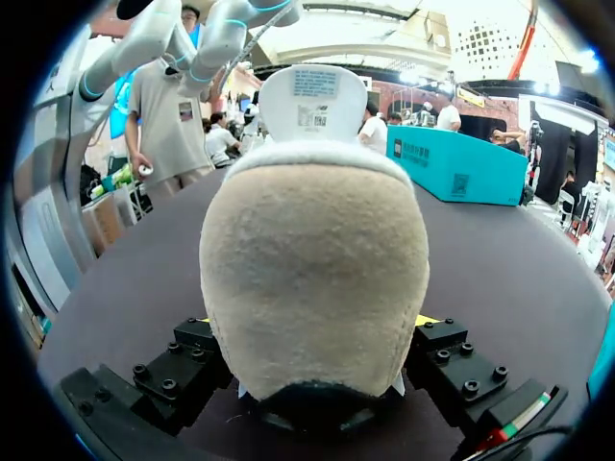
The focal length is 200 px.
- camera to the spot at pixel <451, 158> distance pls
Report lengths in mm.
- 303 millimetres.
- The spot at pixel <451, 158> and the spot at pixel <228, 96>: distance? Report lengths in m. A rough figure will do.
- 4.58 metres.
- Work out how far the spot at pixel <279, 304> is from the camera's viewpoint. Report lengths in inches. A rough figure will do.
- 2 inches.
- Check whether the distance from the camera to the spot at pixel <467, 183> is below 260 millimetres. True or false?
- False.
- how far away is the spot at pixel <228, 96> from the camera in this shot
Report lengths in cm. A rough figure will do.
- 318 centimetres.
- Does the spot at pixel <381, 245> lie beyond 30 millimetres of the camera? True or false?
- True.
